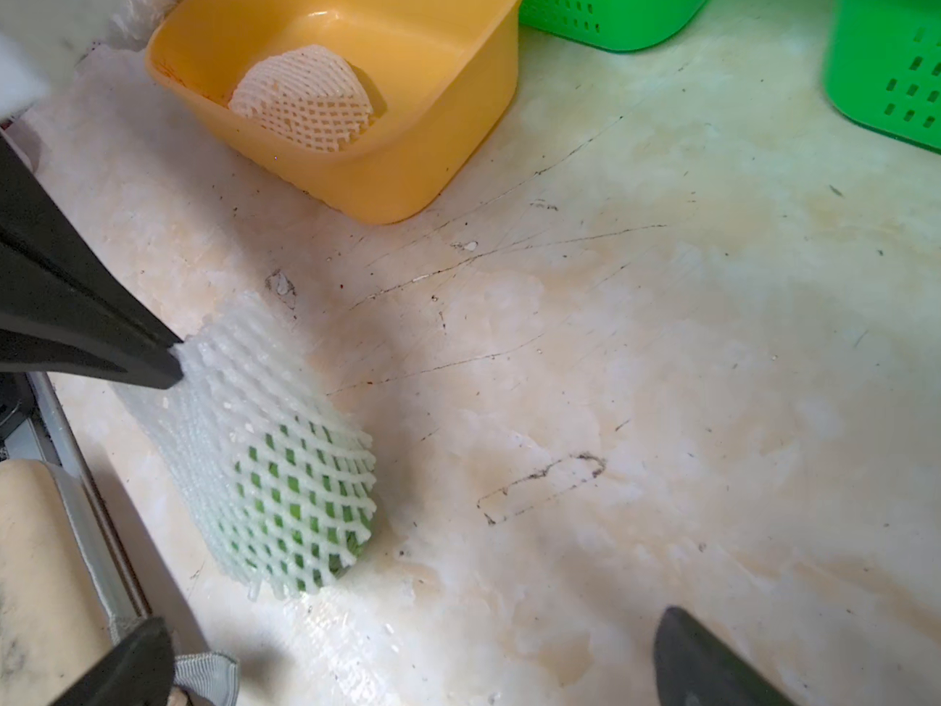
Depth-wise, along the approach, the yellow tub at (410, 8) lies in front of the fingers by 349 mm.
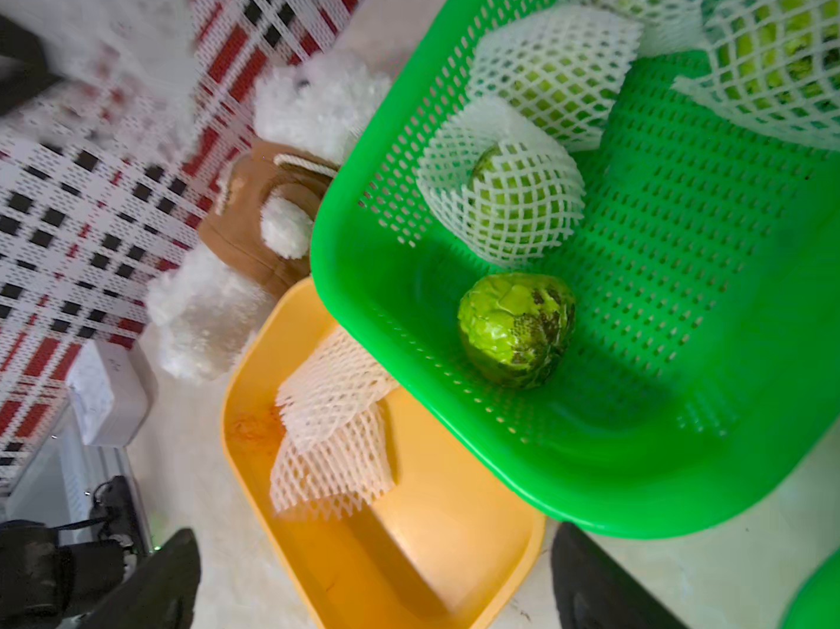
Depth-wise, along the approach, the yellow tray at (405, 575) lies in front of the fingers by 118 mm.
